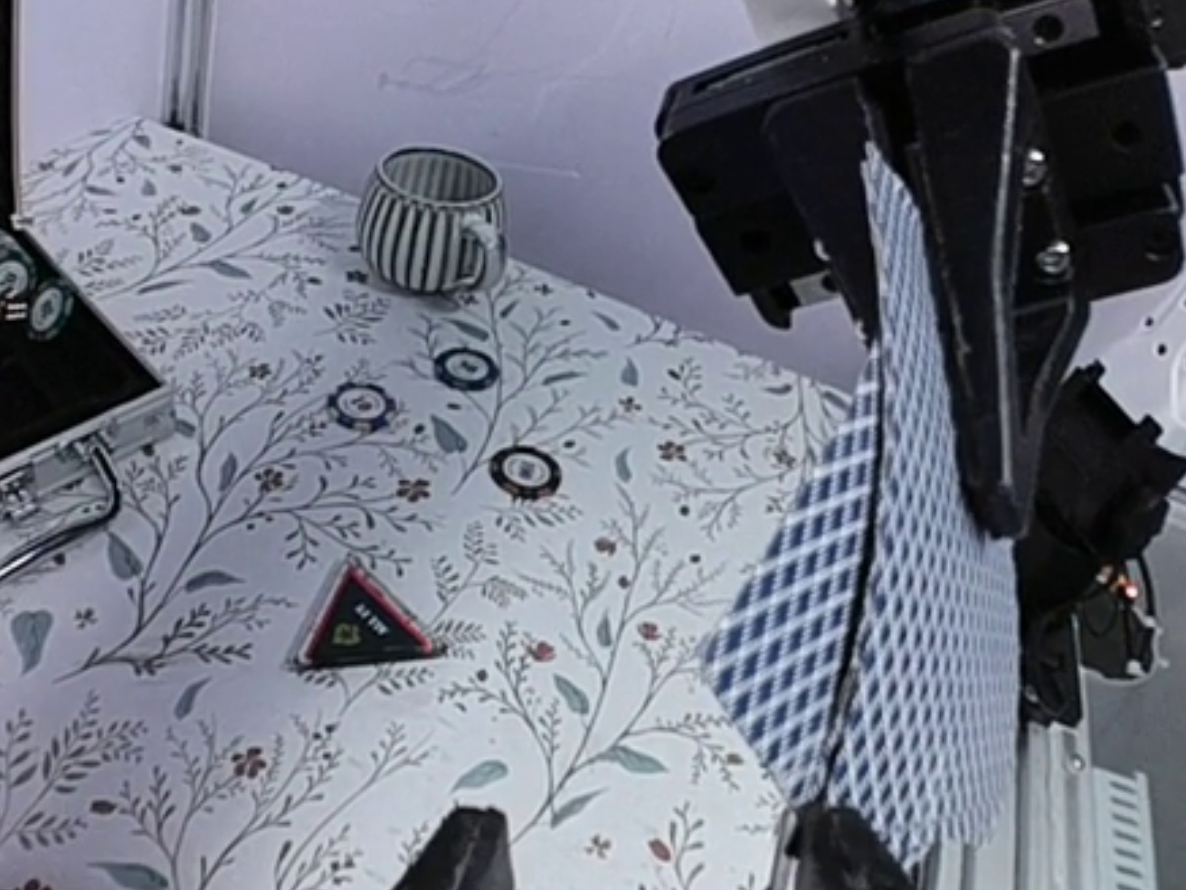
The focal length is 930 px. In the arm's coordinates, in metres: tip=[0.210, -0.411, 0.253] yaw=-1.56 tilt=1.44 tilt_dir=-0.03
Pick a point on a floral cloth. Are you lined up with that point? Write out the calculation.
Floral cloth: pixel (96, 733)
Spot straight below the gripper: (655, 844)
Error right in the picture ≈ -0.159 m
Error up in the picture ≈ 0.126 m
Picture right, in the arm's axes = (cos(yaw), sin(yaw)) = (cos(-1.56), sin(-1.56)) = (0.011, -1.000)
Picture up, in the arm's axes = (-sin(yaw), cos(yaw)) = (1.000, 0.011)
Move = error right × picture right + error up × picture up = -0.159 × (0.011, -1.000) + 0.126 × (1.000, 0.011) = (0.124, 0.160) m
Goal = tip + move = (0.210, -0.411) + (0.124, 0.160) = (0.334, -0.251) m
Distance to move = √(0.124² + 0.160²) = 0.202 m
Lined up (within 0.02 m)? 0.202 ≥ 0.02, so no
